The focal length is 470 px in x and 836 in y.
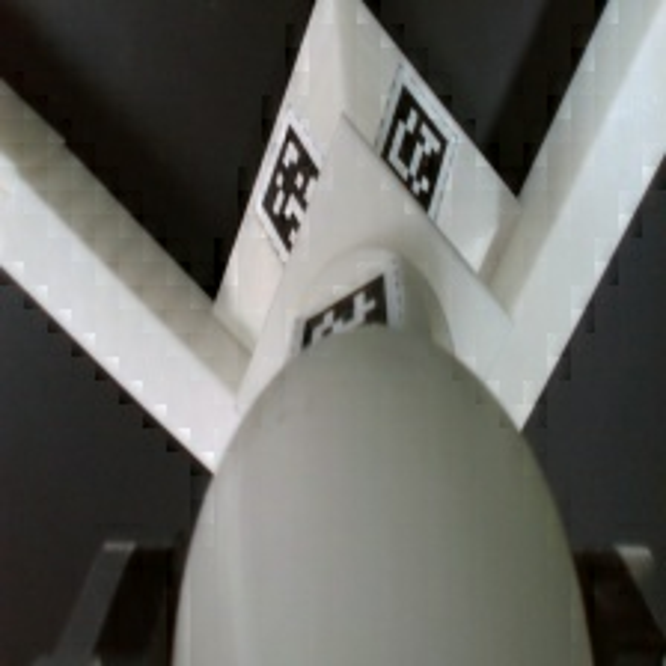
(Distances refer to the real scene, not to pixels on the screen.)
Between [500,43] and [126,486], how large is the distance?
0.189 meters

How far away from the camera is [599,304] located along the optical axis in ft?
0.638

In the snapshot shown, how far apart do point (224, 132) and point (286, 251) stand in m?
0.038

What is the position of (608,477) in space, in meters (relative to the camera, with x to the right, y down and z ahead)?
(0.121, 0.038, 0.212)

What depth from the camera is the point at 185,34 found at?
6.79 inches

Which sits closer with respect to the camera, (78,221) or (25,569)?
(78,221)

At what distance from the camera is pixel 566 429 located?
0.679 ft

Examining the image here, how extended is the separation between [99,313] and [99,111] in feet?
0.152

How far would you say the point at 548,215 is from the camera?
0.161m

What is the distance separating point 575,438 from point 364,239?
0.446 ft

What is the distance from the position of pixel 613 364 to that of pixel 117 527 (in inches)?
8.83

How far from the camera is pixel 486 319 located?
127mm

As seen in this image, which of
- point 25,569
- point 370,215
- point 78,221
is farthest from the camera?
point 25,569

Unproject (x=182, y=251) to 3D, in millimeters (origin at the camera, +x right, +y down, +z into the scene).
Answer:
(-63, -17, 190)

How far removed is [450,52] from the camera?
173mm

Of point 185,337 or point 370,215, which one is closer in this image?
point 370,215

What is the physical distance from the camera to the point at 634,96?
0.485ft

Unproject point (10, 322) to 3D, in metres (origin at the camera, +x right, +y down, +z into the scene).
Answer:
(-0.137, -0.001, 0.197)

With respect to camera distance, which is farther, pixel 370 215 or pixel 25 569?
pixel 25 569

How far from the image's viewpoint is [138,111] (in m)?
0.178

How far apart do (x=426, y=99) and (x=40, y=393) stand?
176 mm

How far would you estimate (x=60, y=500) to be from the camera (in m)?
0.216

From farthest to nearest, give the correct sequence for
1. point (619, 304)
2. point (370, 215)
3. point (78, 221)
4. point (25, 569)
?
point (25, 569) → point (619, 304) → point (78, 221) → point (370, 215)
